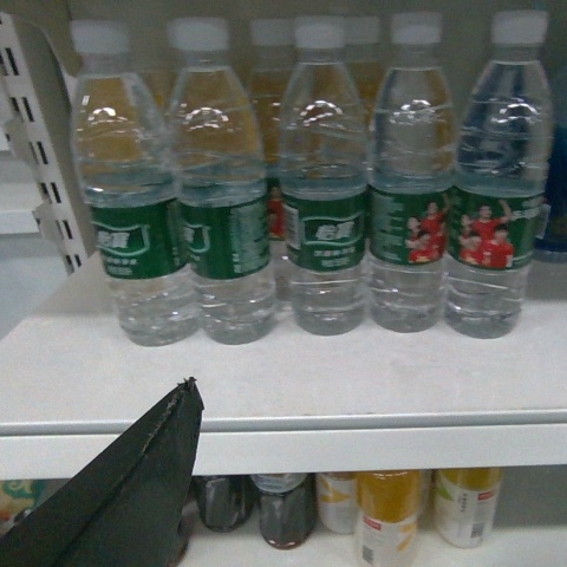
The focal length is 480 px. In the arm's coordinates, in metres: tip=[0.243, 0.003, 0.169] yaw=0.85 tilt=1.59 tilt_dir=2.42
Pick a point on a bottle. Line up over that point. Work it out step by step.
Bottle: pixel (119, 147)
Going straight down, the gripper lands: below the image
Error right in the image ~ -0.155 m
Error up in the image ~ 0.235 m
Image right, in the arm's axes = (cos(yaw), sin(yaw)) = (cos(0.85), sin(0.85)) = (0.660, 0.751)
Image up, in the arm's axes = (-sin(yaw), cos(yaw)) = (-0.751, 0.660)
Move = error right * image right + error up * image up = -0.155 * (0.660, 0.751) + 0.235 * (-0.751, 0.660) = (-0.279, 0.039) m
Goal = tip + move = (0.243, 0.003) + (-0.279, 0.039) = (-0.036, 0.042) m
Distance to move = sqrt((-0.279)**2 + 0.039**2) = 0.282 m
Lined up already (within 0.02 m)? 0.282 >= 0.02, so no
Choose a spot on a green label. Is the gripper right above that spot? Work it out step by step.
Green label: pixel (141, 245)
Going straight down, the gripper lands: below the image
Error right in the image ~ -0.153 m
Error up in the image ~ 0.229 m
Image right, in the arm's axes = (cos(yaw), sin(yaw)) = (cos(0.85), sin(0.85)) = (0.660, 0.751)
Image up, in the arm's axes = (-sin(yaw), cos(yaw)) = (-0.751, 0.660)
Move = error right * image right + error up * image up = -0.153 * (0.660, 0.751) + 0.229 * (-0.751, 0.660) = (-0.273, 0.036) m
Goal = tip + move = (0.243, 0.003) + (-0.273, 0.036) = (-0.030, 0.039) m
Distance to move = sqrt((-0.273)**2 + 0.036**2) = 0.275 m
Lined up (within 0.02 m)? 0.275 >= 0.02, so no
